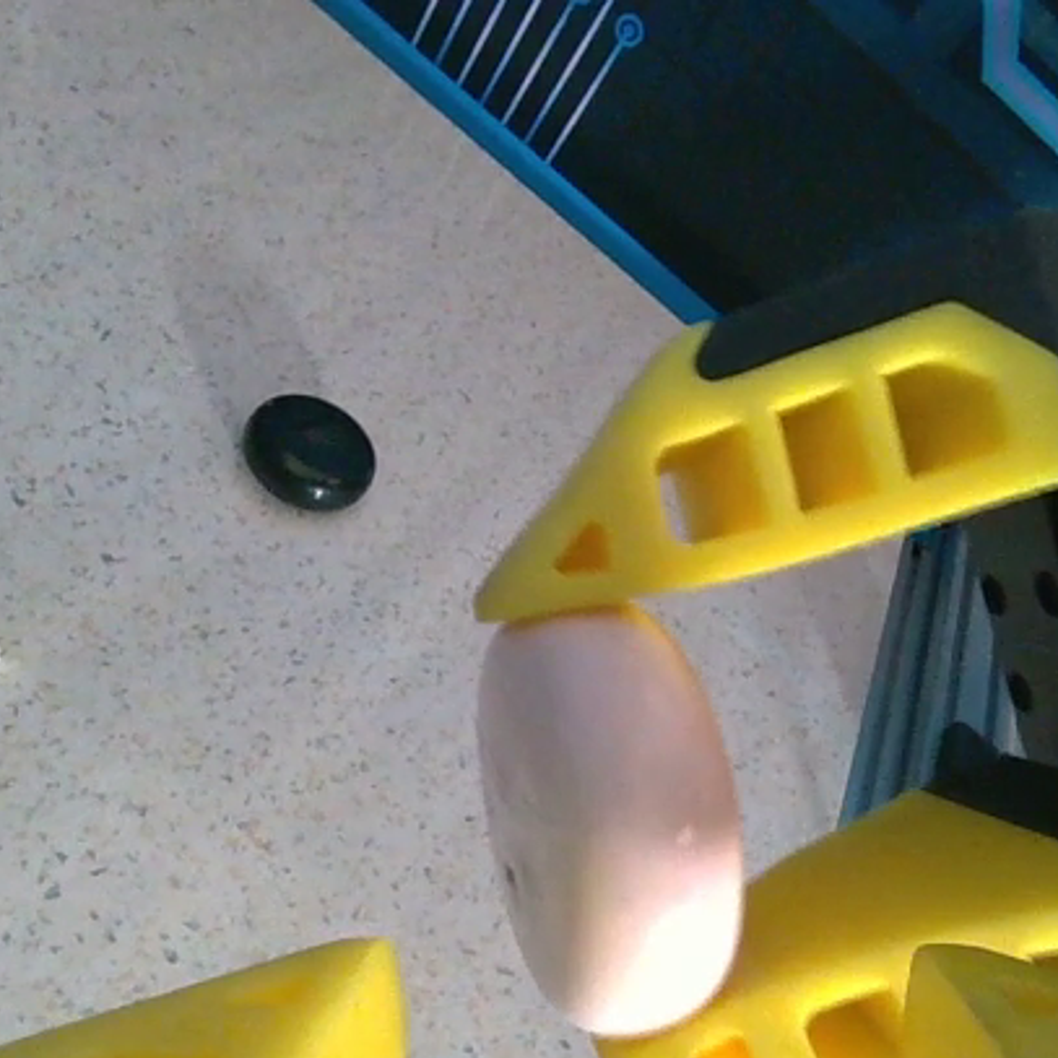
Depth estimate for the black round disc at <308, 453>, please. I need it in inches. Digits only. 14.5
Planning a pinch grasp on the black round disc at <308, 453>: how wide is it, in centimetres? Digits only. 4.8
